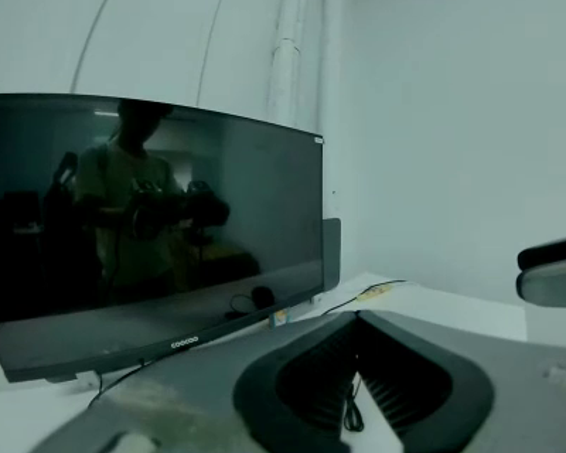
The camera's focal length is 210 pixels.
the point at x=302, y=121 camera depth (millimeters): 675
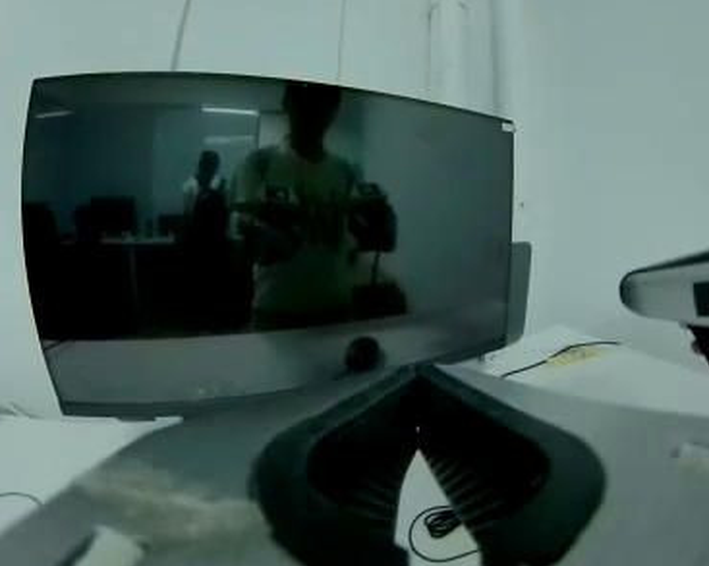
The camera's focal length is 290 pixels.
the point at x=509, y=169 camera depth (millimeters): 361
